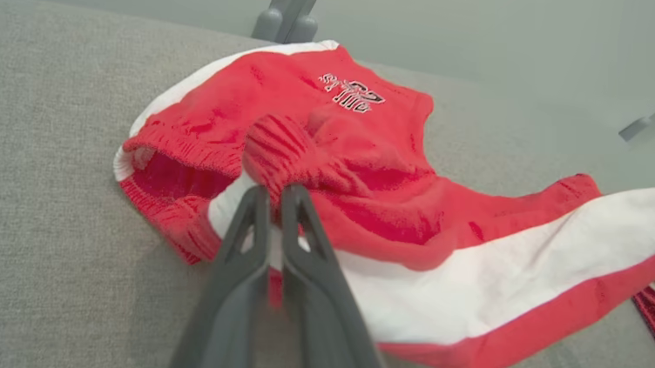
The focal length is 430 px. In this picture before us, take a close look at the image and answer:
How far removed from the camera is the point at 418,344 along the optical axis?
175 millimetres

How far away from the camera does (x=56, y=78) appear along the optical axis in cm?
25.2

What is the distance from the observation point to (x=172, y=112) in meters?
0.253

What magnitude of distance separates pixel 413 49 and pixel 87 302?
0.766 meters

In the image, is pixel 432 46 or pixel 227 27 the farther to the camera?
pixel 432 46

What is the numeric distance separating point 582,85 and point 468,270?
103.1 cm

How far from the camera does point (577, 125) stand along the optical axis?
61.8cm

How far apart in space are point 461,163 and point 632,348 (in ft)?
0.638

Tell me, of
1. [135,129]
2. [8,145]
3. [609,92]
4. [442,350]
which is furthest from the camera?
[609,92]

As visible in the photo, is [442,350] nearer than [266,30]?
Yes

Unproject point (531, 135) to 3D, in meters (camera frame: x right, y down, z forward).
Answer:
(0.230, -0.056, 0.524)

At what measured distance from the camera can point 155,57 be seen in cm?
31.2

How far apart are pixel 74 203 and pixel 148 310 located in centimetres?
7.2

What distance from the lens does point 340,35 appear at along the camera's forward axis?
2.490ft

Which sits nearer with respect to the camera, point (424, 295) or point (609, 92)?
point (424, 295)

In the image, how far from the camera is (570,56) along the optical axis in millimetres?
964

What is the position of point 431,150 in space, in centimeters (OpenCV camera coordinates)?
(9.1, -3.0, 39.5)

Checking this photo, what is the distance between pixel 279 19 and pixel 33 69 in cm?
49.3

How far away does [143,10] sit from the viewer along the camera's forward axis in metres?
0.592

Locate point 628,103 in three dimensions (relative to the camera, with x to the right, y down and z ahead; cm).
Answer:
(75.0, -20.3, 117.4)

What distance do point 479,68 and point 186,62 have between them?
0.743m

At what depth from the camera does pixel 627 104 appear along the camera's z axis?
1172 mm

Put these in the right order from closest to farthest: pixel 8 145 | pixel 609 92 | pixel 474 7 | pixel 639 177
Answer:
1. pixel 8 145
2. pixel 639 177
3. pixel 474 7
4. pixel 609 92
